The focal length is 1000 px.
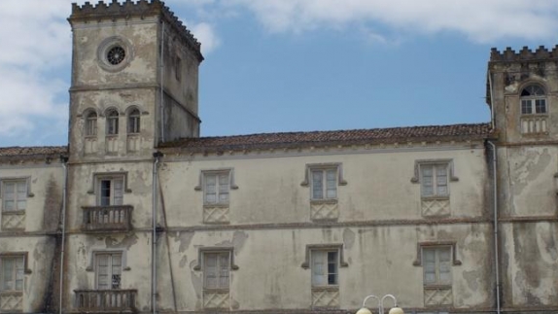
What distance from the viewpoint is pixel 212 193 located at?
41171 mm

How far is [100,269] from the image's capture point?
136ft

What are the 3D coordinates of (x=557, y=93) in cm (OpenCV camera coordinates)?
(1093, -248, 3885)

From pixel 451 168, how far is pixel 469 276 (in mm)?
4289

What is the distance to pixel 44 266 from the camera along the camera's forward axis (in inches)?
1647

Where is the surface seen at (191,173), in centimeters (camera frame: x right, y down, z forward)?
(-364, 69, 4134)

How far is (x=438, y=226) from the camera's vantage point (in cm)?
3874

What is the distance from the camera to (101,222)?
4119 centimetres

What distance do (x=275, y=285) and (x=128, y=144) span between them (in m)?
8.67

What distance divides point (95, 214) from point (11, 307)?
5.37 m

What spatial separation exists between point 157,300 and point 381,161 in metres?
10.7

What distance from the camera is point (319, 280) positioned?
3958cm

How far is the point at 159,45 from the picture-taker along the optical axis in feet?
140

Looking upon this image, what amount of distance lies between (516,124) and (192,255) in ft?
45.9

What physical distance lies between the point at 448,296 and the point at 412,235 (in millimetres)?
2725

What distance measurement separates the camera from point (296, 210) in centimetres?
4021

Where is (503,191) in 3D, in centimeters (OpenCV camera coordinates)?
(872, 136, 3851)

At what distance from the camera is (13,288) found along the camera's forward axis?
42.1m
